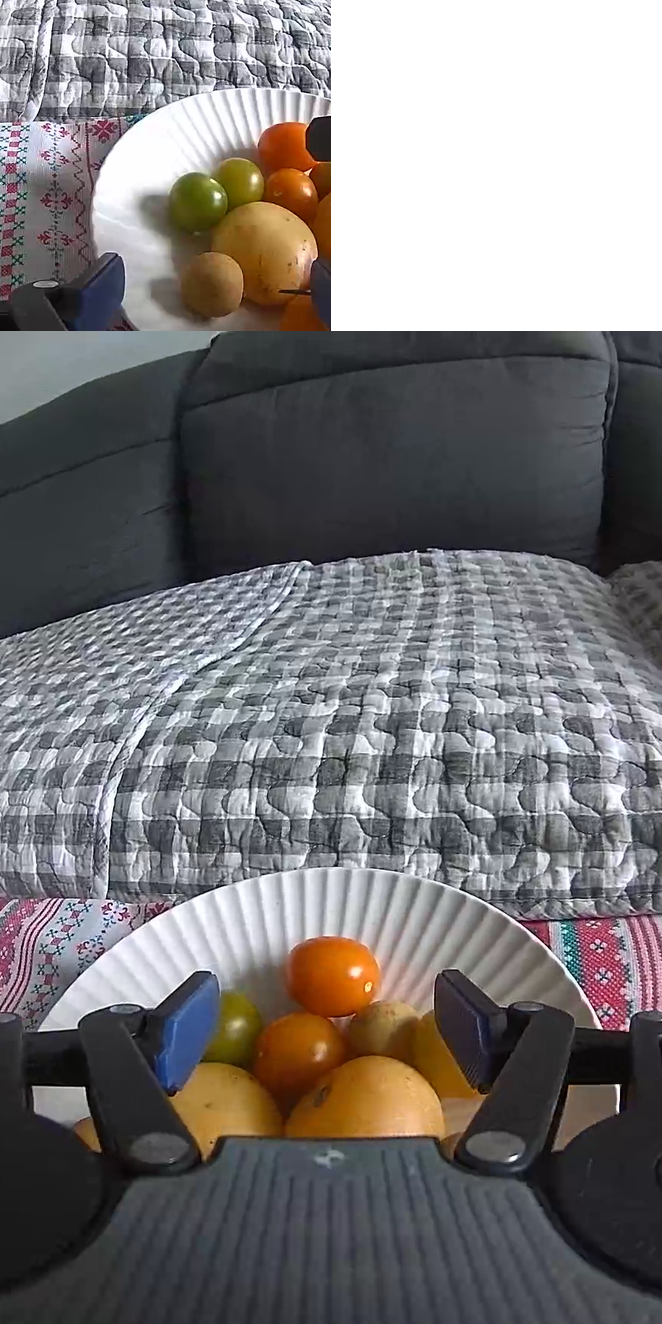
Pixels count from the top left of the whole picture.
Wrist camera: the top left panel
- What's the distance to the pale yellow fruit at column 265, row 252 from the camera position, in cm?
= 18.9
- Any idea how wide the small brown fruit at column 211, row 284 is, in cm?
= 2.5
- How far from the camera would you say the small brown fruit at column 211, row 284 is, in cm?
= 17.3
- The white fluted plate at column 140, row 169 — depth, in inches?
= 8.9
